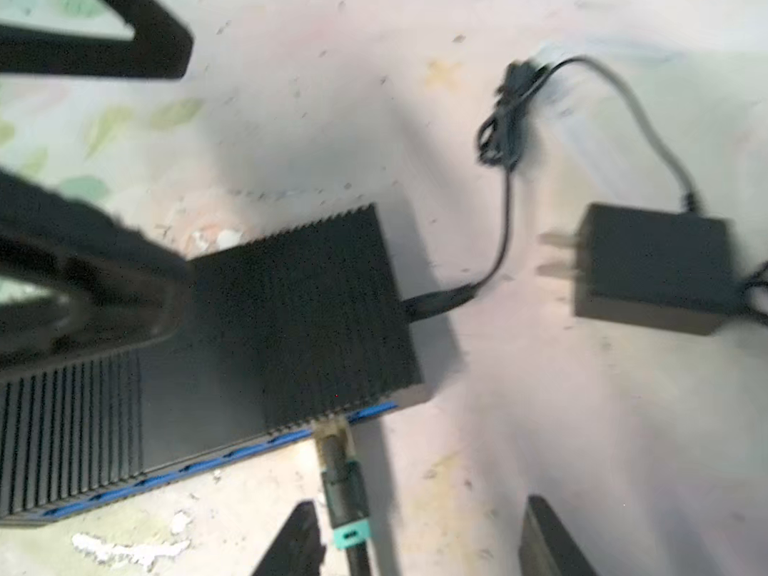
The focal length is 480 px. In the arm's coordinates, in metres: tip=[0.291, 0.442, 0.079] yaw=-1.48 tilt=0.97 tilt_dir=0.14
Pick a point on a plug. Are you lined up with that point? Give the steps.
Plug: pixel (342, 482)
Where the gripper would land if lowered vertically: (427, 526)
Gap right in the picture ≈ -0.025 m
Gap up in the picture ≈ 0.011 m
Picture right, in the arm's axes = (cos(yaw), sin(yaw)) = (cos(-1.48), sin(-1.48)) = (0.091, -0.996)
Picture up, in the arm's axes = (-sin(yaw), cos(yaw)) = (0.996, 0.091)
Move = gap right × picture right + gap up × picture up = -0.025 × (0.091, -0.996) + 0.011 × (0.996, 0.091) = (0.009, 0.026) m
Target = tip + move = (0.291, 0.442) + (0.009, 0.026) = (0.300, 0.468) m
Distance to move = √(0.009² + 0.026²) = 0.028 m
Lined up (within 0.02 m)? 0.028 ≥ 0.02, so no
